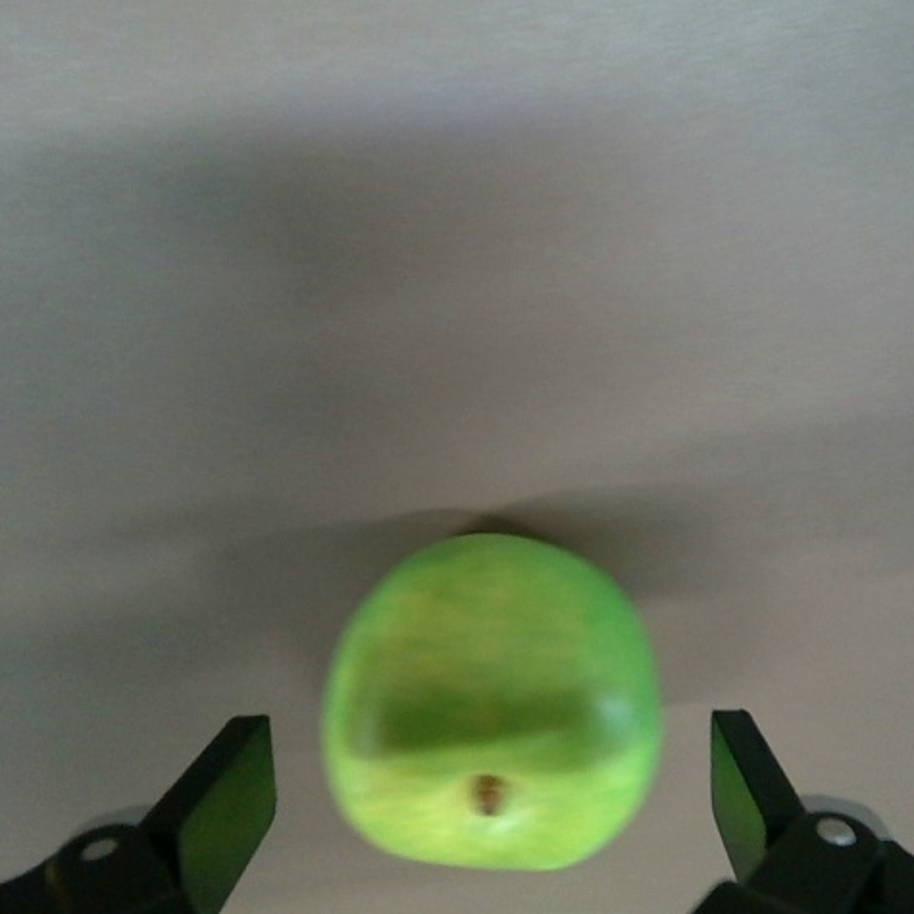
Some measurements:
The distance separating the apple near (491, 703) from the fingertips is 0.011m.
